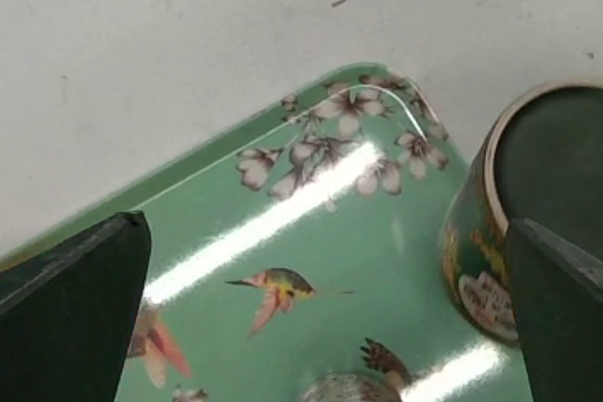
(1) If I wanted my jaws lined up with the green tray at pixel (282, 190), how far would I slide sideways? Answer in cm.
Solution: For the green tray at pixel (282, 190): 4.0cm left.
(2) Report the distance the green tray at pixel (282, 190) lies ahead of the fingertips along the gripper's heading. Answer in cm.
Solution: Approximately 18.7cm.
